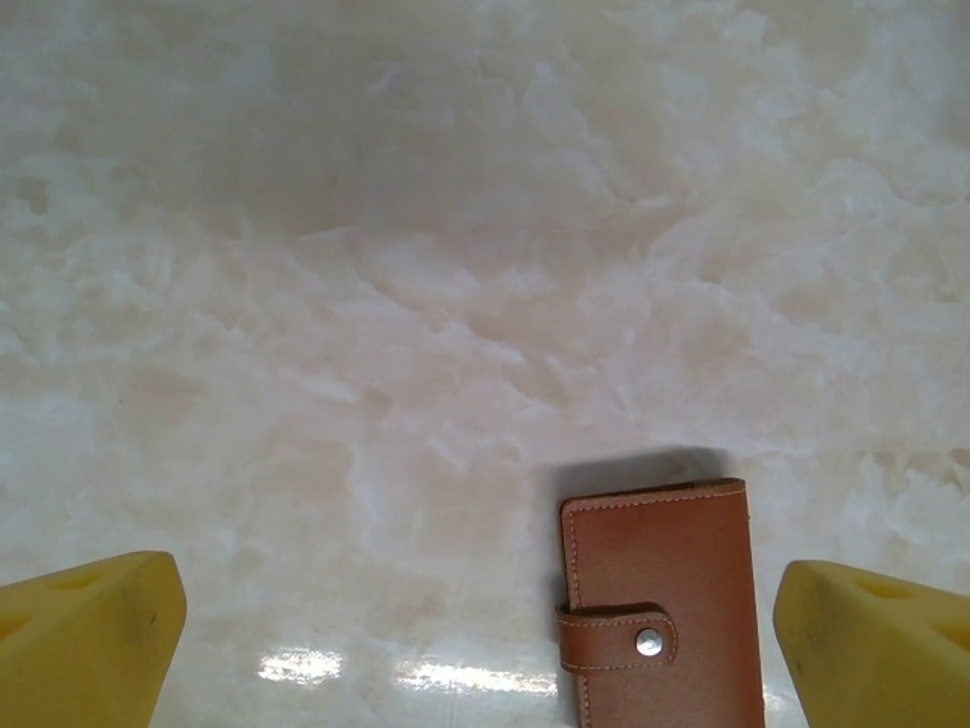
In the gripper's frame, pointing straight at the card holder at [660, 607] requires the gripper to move down.
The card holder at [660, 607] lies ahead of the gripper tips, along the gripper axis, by 9.0 cm.
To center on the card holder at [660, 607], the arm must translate right.
